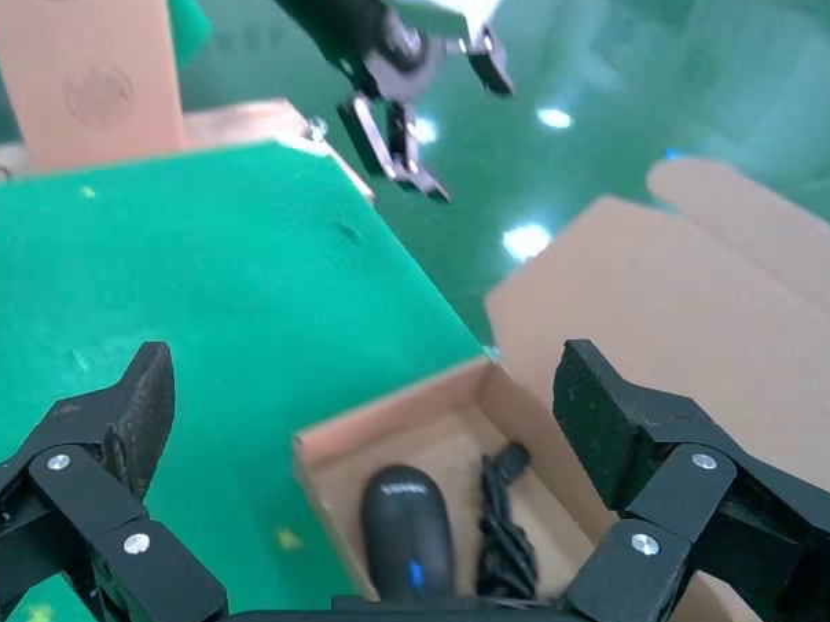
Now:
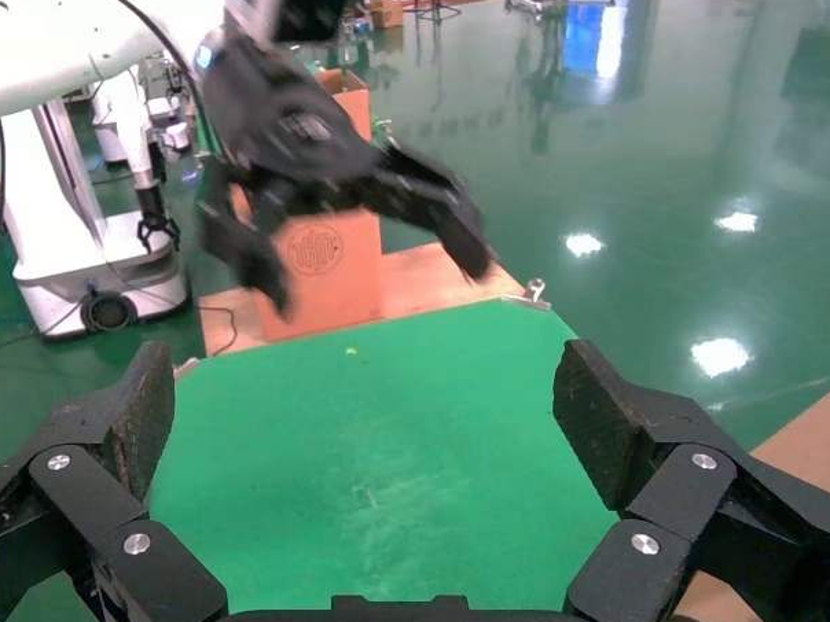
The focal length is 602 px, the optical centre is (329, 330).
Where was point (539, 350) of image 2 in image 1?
[308, 198]
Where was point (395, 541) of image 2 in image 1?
hidden
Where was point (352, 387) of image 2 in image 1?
[78, 234]
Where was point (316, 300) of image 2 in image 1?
[106, 158]
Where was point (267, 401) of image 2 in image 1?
out of view
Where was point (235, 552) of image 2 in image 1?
out of view
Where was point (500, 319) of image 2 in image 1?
[272, 163]
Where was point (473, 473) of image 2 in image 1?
[207, 329]
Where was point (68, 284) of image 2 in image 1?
out of view
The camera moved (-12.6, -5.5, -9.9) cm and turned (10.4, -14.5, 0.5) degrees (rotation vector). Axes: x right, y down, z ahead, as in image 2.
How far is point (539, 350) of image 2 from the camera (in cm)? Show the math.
In image 1: (308, 198)
Lens distortion: small
Without the rotation = (308, 198) rotated by (-10.4, 14.5, -0.5) degrees = (461, 308)
Parallax in x = 461 - 539 = -78 px
Pixels from centre = 461 - 329 = 132 px
Depth = (focal length * move right - pixels from centre * move ahead) / parallax = (602 * (-12.6) - 132 * (-9.9)) / (-78) = (-7585.2 - (-1306.8)) / (-78) = -6278.4 / (-78) = 80.5 cm
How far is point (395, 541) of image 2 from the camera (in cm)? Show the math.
In image 1: hidden, so can't triangulate
Depth ≈ 58.5 cm
